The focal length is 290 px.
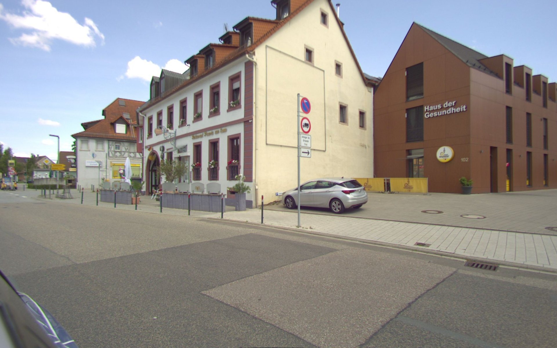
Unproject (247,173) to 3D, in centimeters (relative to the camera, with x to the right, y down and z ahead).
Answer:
(-141, 5, 1503)

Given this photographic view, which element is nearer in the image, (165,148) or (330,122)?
(330,122)

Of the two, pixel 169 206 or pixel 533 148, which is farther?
pixel 533 148

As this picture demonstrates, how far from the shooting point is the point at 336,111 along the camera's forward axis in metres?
19.8

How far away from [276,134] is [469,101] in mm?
11818

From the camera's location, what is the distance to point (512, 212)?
10175mm

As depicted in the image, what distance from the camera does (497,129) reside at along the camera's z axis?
18966mm

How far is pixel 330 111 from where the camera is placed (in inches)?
763

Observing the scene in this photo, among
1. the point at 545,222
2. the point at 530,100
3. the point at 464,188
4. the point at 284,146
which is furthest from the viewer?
the point at 530,100

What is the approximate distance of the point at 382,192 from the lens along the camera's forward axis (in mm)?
17109

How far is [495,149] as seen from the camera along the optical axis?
1917 centimetres

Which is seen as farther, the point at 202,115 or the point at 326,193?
the point at 202,115

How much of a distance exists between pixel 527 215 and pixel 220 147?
14.0 m

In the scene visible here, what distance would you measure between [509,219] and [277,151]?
403 inches

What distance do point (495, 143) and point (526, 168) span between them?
15.2ft

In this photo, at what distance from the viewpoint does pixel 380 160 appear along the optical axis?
22.8 metres

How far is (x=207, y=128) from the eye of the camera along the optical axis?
1796cm

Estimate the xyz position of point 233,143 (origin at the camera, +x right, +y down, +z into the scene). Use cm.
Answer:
(-232, -163, 1641)

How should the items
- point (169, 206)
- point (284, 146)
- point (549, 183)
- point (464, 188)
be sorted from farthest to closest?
point (549, 183) → point (464, 188) → point (284, 146) → point (169, 206)

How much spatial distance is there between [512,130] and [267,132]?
1778cm

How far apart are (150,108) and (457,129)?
24007 millimetres

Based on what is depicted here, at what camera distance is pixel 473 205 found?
1170cm

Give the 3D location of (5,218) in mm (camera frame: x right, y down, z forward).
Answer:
(-9984, 1625, 10734)
